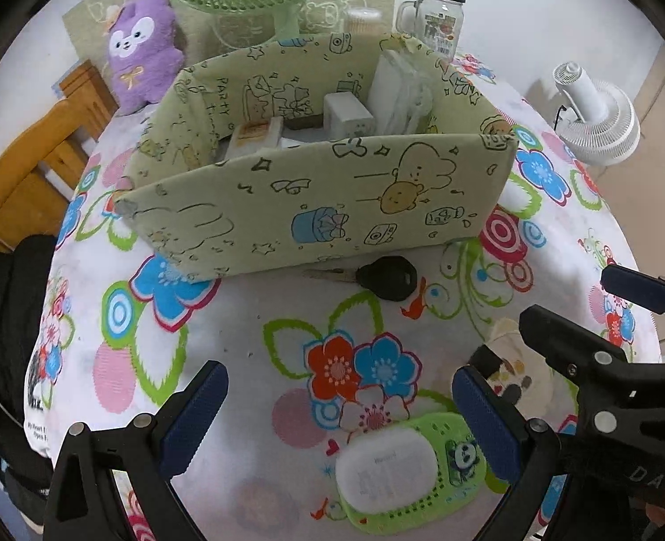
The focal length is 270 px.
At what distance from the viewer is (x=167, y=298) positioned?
17.5cm

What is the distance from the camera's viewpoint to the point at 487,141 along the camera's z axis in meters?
0.095

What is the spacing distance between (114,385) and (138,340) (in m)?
0.046

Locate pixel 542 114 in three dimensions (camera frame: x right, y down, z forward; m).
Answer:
(0.671, -0.518, 0.572)

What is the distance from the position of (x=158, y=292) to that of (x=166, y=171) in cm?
9.5

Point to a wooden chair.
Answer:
(29, 171)

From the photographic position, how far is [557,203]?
206 millimetres

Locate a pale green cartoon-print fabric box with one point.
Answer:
(317, 207)

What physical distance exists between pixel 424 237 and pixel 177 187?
0.140 metres

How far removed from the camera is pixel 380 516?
10.7 cm

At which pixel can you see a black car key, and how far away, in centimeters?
(382, 278), 17.5 centimeters

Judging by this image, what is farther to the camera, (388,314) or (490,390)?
(388,314)

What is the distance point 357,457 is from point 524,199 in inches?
9.96

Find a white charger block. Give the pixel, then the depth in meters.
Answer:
(348, 116), 0.178 meters

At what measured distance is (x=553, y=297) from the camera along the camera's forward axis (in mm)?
166

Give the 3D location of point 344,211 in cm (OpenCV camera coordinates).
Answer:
(0.6, -2.8, 12.7)

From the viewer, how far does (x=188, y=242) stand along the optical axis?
0.127 metres

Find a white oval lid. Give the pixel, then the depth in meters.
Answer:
[408, 470], 0.106 meters

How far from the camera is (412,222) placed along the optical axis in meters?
0.146

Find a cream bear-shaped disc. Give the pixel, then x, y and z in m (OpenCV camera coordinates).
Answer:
(510, 366), at (0.115, 0.061, 0.140)

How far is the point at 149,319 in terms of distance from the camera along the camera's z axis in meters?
0.169

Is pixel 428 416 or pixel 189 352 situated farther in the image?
pixel 189 352

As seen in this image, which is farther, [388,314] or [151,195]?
[388,314]
